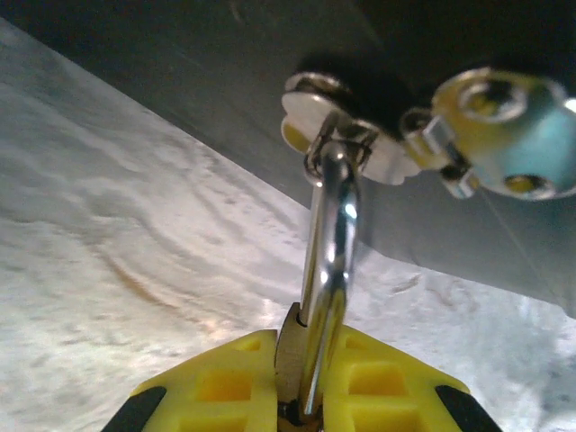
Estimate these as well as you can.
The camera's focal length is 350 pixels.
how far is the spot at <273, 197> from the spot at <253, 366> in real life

About 58 millimetres.

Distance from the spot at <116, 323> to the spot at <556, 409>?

707 millimetres

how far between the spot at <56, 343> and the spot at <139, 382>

My estimate is 25 millimetres.

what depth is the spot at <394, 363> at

Roughly 71 millimetres.

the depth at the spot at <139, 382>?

95 millimetres or so.

